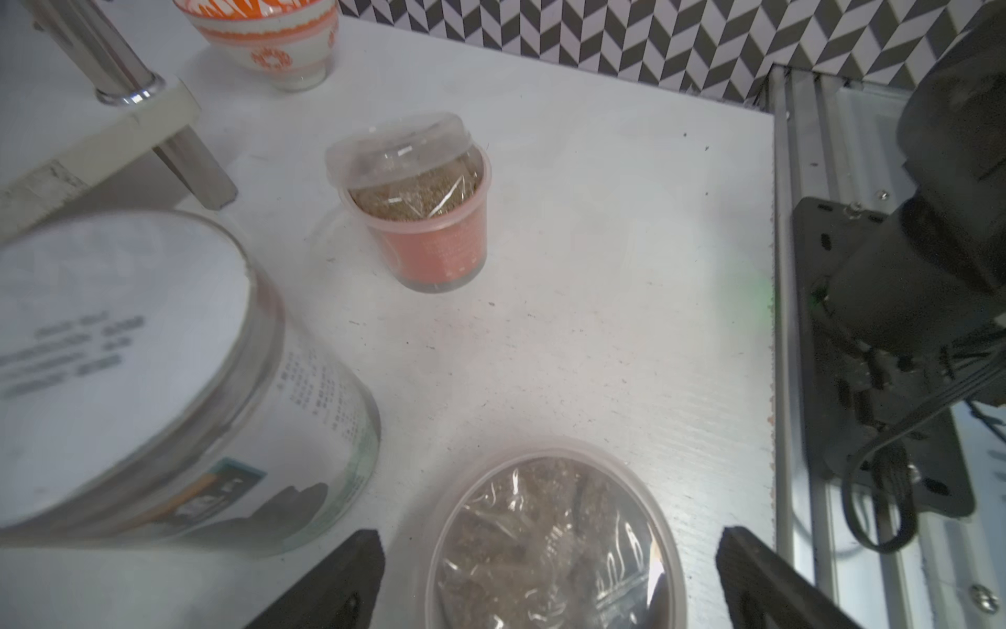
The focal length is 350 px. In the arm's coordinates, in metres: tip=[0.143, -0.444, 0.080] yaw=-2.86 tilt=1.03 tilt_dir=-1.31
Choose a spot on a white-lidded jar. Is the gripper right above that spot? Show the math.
White-lidded jar: at (190, 424)
Spot straight below the gripper: (530, 534)
Offset right in the image ≈ -0.075 m
Offset up in the image ≈ 0.018 m
Image right, in the arm's axes = (cos(yaw), sin(yaw)) = (cos(-2.86), sin(-2.86)) = (-0.961, -0.278)
Image up, in the arm's axes = (-sin(yaw), cos(yaw)) = (0.278, -0.961)
Move = offset right × image right + offset up × image up = -0.075 × (-0.961, -0.278) + 0.018 × (0.278, -0.961) = (0.077, 0.004) m
Goal = tip + move = (0.143, -0.444) + (0.077, 0.004) = (0.220, -0.440) m
Length of the move = √(0.077² + 0.004²) = 0.077 m
Lined up (within 0.02 m)? 0.077 ≥ 0.02, so no
